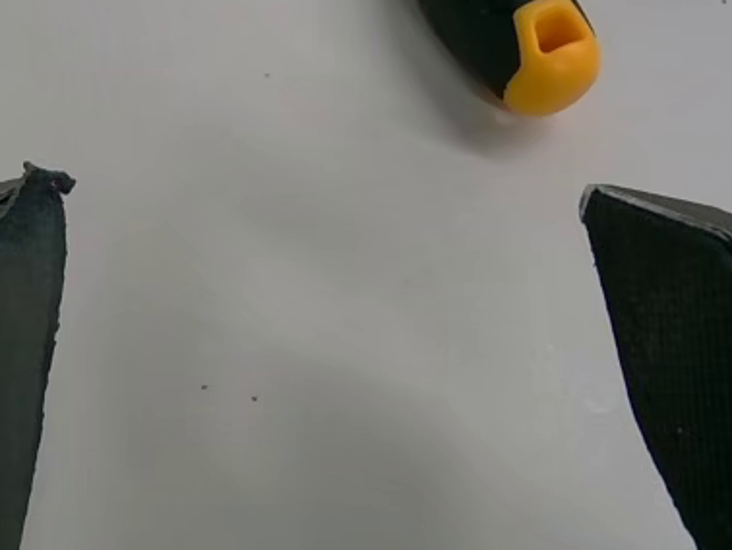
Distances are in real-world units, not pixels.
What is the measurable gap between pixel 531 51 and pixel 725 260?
3.86 inches

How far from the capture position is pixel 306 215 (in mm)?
151

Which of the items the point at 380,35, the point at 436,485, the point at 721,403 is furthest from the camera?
the point at 380,35

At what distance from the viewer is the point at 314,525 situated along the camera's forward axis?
124mm

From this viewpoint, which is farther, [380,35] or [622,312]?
[380,35]

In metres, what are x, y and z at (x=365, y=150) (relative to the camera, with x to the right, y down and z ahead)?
(0.000, -0.026, 0.160)

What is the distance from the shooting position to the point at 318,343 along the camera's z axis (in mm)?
139

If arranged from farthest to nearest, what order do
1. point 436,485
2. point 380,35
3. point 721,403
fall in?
1. point 380,35
2. point 436,485
3. point 721,403

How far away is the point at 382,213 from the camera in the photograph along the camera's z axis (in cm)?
15.3

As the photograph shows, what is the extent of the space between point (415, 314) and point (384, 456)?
0.027 metres

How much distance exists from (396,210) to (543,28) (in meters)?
0.051

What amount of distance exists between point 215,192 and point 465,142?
5.3cm

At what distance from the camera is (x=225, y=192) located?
0.152 meters

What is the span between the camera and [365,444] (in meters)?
0.130

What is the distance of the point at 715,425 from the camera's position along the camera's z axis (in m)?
0.076

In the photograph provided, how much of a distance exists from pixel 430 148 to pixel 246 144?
0.038 meters

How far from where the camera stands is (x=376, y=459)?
0.423 ft

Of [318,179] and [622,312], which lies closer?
[622,312]

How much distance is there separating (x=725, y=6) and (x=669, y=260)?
5.11 inches

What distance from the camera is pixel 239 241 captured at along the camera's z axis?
0.482 feet

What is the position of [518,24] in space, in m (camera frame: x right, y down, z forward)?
(0.031, -0.053, 0.162)

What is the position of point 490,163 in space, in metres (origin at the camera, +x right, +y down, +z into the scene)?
(0.025, -0.023, 0.159)

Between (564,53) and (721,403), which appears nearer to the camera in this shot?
(721,403)
